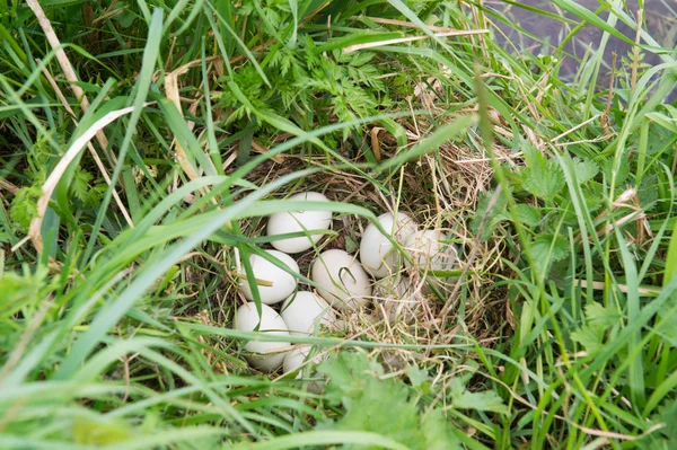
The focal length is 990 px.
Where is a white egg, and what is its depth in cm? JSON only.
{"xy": [266, 326], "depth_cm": 84.3}
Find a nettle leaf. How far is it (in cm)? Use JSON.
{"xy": [475, 399], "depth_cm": 72.0}
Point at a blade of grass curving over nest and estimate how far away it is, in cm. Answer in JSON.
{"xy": [163, 265], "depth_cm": 62.0}
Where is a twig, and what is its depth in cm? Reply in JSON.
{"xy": [88, 146], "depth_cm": 78.4}
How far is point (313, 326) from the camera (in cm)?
86.1
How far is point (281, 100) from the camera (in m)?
0.852
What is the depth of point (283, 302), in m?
0.894
